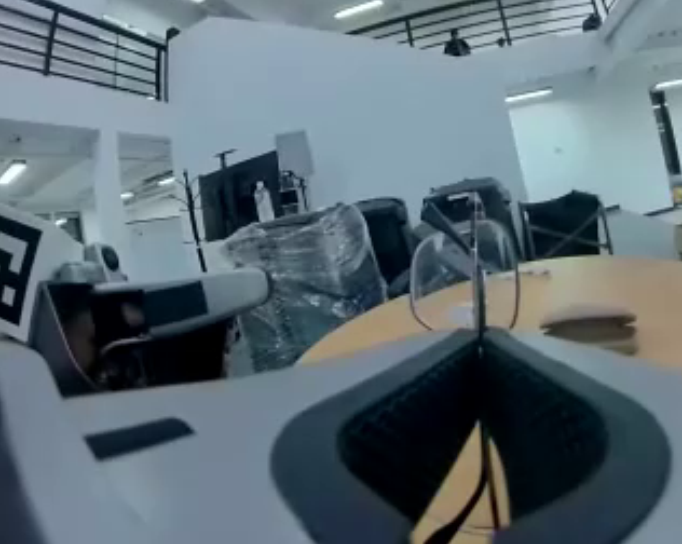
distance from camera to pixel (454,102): 2.38 m
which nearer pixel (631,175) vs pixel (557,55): pixel (557,55)
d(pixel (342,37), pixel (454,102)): 1.31 m
